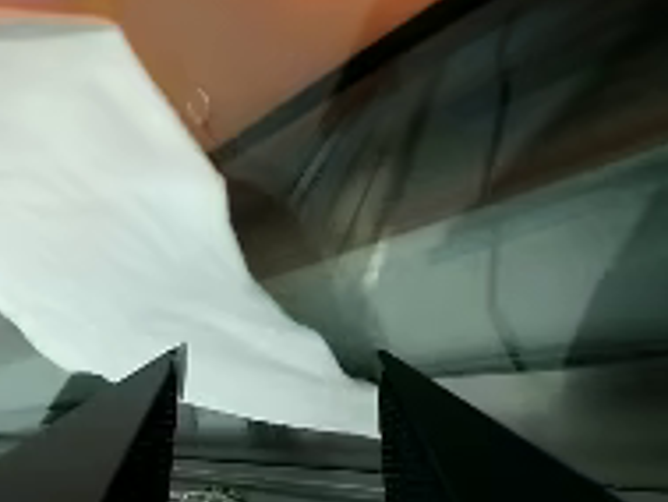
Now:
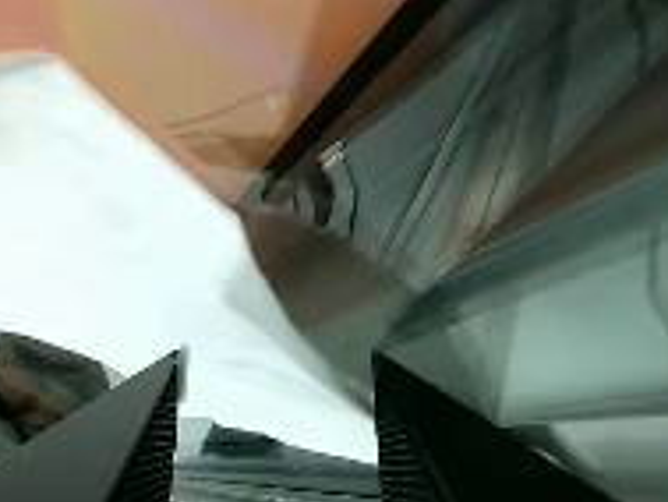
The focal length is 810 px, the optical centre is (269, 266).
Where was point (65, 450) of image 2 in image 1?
on the gripper
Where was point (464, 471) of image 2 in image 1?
on the gripper
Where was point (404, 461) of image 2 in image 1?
on the gripper
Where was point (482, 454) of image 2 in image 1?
on the gripper
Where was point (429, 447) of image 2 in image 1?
on the gripper
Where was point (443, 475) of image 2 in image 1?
on the gripper
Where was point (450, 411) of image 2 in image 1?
on the gripper
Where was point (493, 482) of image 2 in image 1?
on the gripper
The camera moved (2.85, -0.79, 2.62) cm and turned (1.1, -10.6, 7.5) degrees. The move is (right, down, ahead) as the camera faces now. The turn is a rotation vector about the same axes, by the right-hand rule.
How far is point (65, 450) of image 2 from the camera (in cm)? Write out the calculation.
In image 1: it moves with the camera, so can't triangulate
Depth ≈ 13.8 cm
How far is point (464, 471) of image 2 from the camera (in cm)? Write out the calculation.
In image 1: it moves with the camera, so can't triangulate
Depth ≈ 13.7 cm
